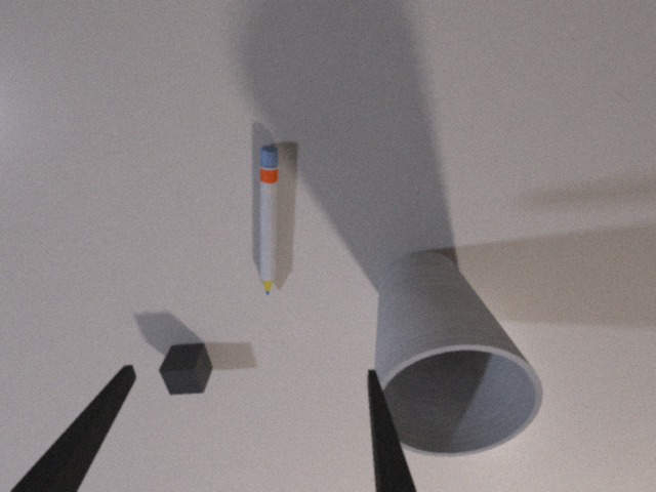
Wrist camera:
quick check: the spot at [135, 447] or the cube near [187, 369] closer to cam? Return JSON.
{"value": "cube near [187, 369]"}
What depth does the camera see the spot at [29, 161] at? I need it in metres. Return JSON.
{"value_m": 0.228}
For this image, is the pen near [269, 213] less than 0.46 m away from the camera? Return JSON.
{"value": true}
is the cup near [448, 383] closer than 0.6 m to the camera
Return JSON.
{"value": true}
